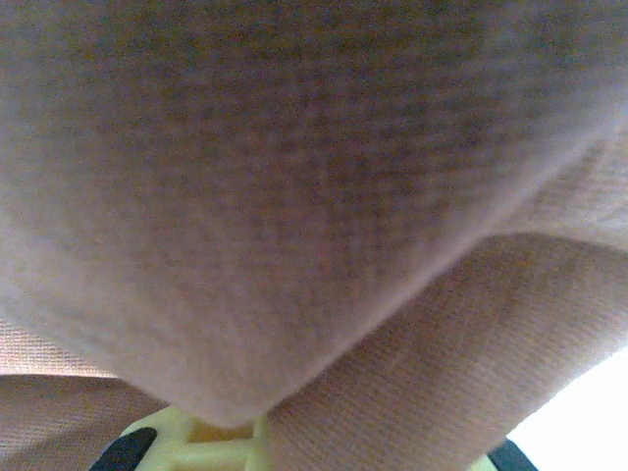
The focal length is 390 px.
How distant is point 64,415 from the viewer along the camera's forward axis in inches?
4.14

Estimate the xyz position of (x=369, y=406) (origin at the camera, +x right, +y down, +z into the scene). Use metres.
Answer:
(0.008, 0.025, 0.058)

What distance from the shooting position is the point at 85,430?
105 mm

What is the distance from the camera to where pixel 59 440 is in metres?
0.104

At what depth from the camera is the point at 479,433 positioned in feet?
0.180

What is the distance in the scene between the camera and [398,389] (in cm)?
5.9

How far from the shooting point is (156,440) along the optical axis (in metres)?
0.061

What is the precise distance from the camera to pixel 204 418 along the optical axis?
0.212 ft

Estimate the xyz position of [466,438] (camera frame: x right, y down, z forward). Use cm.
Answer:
(2.2, 2.8, 5.5)

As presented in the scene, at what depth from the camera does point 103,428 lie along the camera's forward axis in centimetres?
10.5

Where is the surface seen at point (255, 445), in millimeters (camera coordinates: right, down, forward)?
(-9, 32, 59)

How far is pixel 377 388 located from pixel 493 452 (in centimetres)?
1.9

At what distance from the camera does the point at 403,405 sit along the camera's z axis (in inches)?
2.28
